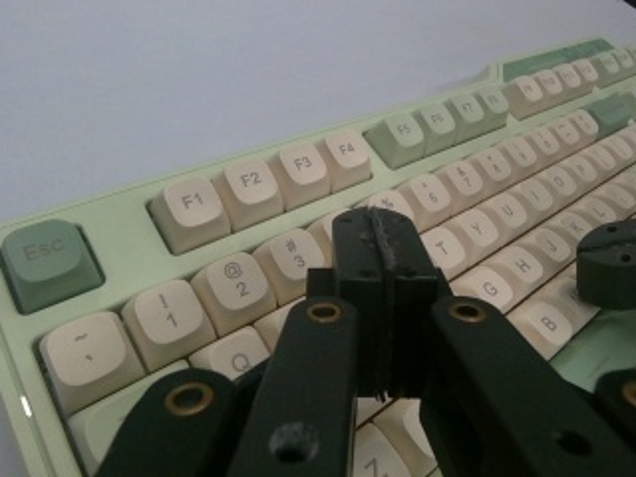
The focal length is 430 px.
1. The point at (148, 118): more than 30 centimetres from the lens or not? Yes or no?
no
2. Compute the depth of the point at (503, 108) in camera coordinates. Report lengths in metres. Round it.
roughly 0.19 metres
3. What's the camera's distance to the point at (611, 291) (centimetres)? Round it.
roughly 13 centimetres
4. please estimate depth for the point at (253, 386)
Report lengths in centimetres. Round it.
roughly 7 centimetres
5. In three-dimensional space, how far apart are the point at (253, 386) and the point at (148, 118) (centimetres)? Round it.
roughly 16 centimetres
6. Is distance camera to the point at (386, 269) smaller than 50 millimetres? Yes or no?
no
